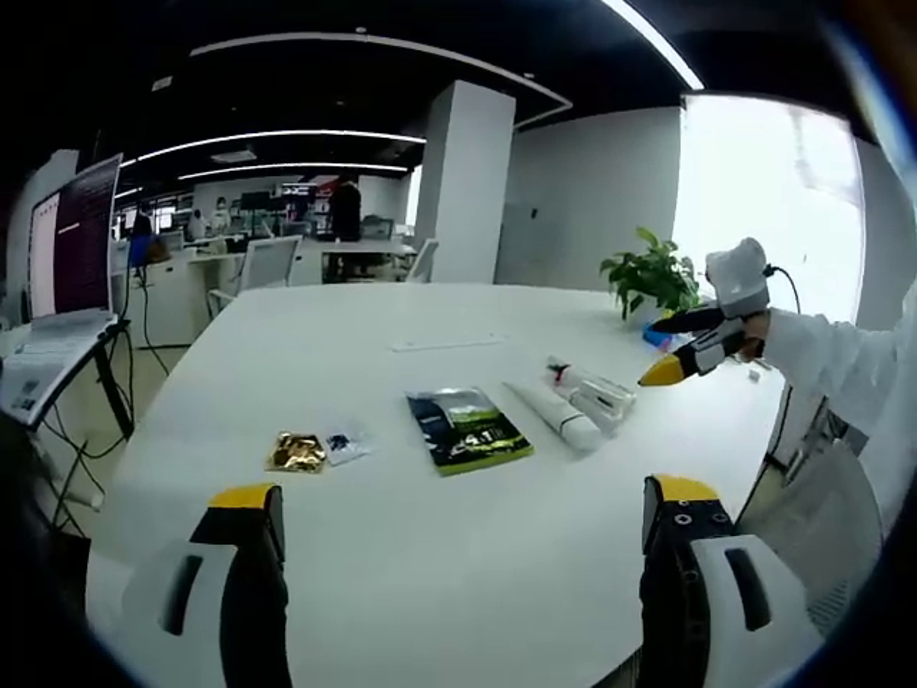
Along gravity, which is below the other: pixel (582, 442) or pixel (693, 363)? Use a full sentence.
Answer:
Of pixel (582, 442) and pixel (693, 363), pixel (582, 442) is lower.
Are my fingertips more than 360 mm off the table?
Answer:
No.
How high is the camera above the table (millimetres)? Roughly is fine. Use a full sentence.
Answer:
The lens's height over the table is 240 mm.
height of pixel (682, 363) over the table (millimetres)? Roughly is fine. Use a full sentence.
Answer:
Pixel (682, 363) is 156 mm above the table.
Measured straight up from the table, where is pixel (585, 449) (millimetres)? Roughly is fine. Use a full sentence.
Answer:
Relative to the table, the height of pixel (585, 449) is 0 mm.
